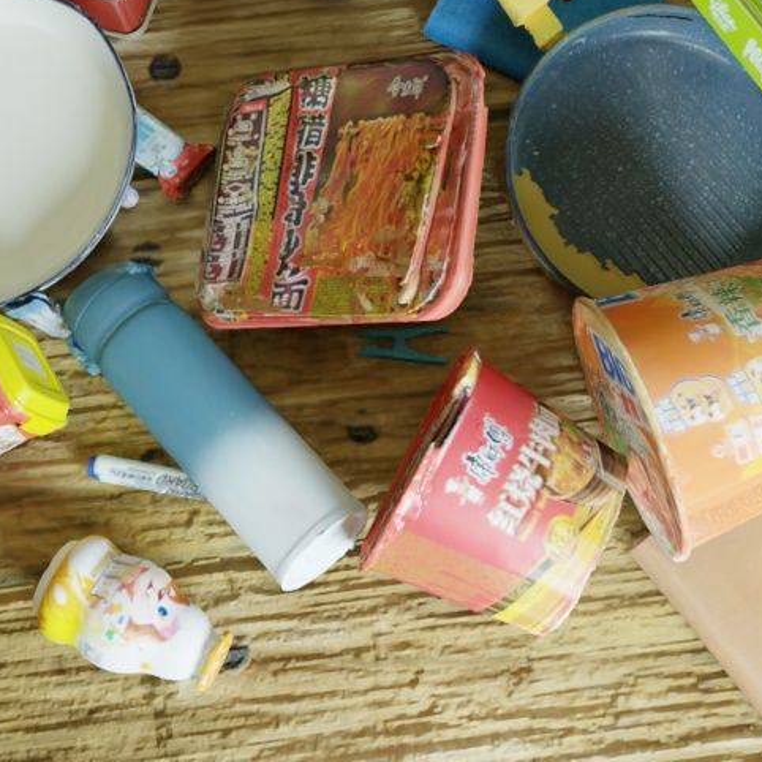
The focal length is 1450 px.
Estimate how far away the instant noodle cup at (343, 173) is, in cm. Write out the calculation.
Opposite edges: (212, 190), (481, 190)
Actual span parallel to the image plane ~ 15.9 cm
Span in pixels = 481 - 212 = 269 px
Depth = focal length * actual span / span in pixels = 1450 * 15.9 / 269 = 85.7 cm
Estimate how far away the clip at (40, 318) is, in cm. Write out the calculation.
Opposite edges: (6, 304), (69, 335)
Actual span parallel to the image plane ~ 4.3 cm
Span in pixels = sqrt((69 - 6)**2 + (335 - 304)**2) = 70 px
Depth = focal length * actual span / span in pixels = 1450 * 4.3 / 70 = 89.1 cm
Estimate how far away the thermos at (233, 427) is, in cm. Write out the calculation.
Opposite edges: (85, 281), (337, 562)
Actual span parallel to the image plane ~ 21.8 cm
Span in pixels = sqrt((337 - 85)**2 + (562 - 281)**2) = 377 px
Depth = focal length * actual span / span in pixels = 1450 * 21.8 / 377 = 83.8 cm
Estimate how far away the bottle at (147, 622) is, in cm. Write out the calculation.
Opposite edges: (46, 567), (225, 669)
Actual span parallel to the image plane ~ 11.6 cm
Span in pixels = sqrt((225 - 46)**2 + (669 - 567)**2) = 206 px
Depth = focal length * actual span / span in pixels = 1450 * 11.6 / 206 = 81.7 cm
